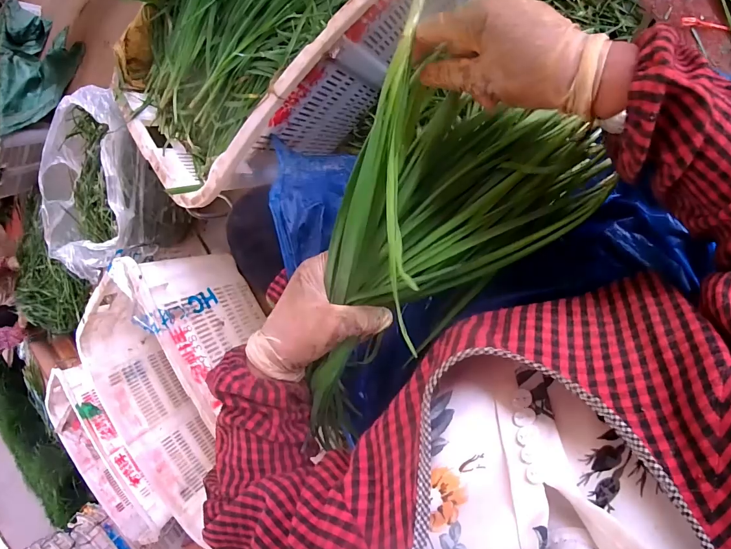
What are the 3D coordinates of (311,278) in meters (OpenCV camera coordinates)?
(-0.043, 0.003, 0.318)

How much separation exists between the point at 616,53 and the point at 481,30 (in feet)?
0.253

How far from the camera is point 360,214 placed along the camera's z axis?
0.278 meters

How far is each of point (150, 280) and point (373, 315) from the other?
606 millimetres

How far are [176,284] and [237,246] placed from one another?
0.438 m

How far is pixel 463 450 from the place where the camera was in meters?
0.201

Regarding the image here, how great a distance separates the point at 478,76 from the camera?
211 millimetres

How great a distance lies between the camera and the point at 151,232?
3.146 feet

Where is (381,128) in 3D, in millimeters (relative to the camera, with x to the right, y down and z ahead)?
(7, -97, 254)

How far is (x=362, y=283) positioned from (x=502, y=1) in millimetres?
220

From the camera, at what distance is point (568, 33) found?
0.564 feet

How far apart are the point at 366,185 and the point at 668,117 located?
0.638 ft

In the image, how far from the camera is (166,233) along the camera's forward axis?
1003 millimetres

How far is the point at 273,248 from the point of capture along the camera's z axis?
0.446 m

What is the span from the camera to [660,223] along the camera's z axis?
0.941 ft

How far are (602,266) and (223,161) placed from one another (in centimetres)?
51.0

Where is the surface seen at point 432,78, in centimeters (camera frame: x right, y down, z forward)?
(4.0, -13.4, 24.6)

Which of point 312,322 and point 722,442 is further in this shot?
point 312,322

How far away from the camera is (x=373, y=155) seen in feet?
0.854
